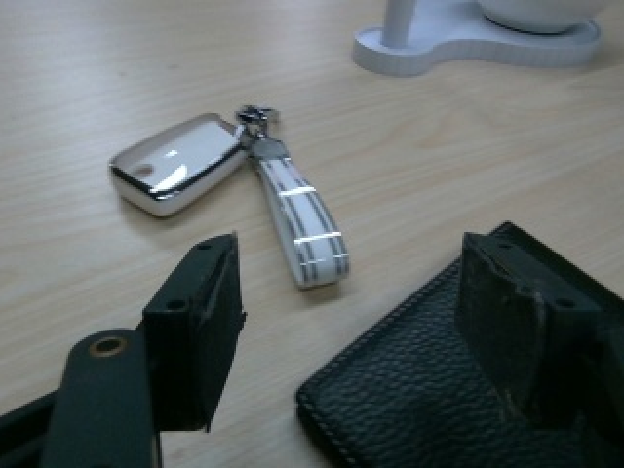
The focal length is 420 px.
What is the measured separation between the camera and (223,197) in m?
0.193

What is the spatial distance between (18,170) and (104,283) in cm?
9.1

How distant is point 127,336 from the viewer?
6.9 cm

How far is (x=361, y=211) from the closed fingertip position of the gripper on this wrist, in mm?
82

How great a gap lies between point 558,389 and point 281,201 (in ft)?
0.392

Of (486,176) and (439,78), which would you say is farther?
(439,78)

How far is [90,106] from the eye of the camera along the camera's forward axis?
250 mm

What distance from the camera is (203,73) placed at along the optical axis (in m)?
0.292

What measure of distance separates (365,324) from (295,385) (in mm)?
33

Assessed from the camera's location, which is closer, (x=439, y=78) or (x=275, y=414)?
(x=275, y=414)

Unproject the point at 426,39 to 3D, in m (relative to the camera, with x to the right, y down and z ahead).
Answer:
(0.087, -0.148, 0.321)

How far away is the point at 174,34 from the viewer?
34.2cm

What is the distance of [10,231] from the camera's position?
6.65 inches

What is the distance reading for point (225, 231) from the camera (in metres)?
0.178

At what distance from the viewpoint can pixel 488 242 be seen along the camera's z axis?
9.2 centimetres

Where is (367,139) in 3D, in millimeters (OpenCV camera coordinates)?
(31, -53, 238)

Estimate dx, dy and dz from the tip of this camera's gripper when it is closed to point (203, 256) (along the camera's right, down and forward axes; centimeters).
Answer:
(-3.3, -0.3, -2.6)

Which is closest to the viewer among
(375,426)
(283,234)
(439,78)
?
(375,426)

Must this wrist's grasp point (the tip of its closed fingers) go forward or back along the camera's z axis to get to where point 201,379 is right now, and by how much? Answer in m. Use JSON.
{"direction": "back", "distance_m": 0.043}

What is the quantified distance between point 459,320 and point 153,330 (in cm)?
6.7

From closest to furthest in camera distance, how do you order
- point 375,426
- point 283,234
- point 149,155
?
point 375,426
point 283,234
point 149,155

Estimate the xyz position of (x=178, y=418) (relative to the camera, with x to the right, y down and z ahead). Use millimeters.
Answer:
(-22, 31, 71)

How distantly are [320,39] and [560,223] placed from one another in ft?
0.804

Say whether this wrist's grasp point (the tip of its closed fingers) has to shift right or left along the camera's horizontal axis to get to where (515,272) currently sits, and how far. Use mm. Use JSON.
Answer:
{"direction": "right", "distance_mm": 28}

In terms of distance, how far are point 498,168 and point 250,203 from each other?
0.436 ft

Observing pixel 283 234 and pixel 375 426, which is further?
pixel 283 234

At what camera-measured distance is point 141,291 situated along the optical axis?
152 mm
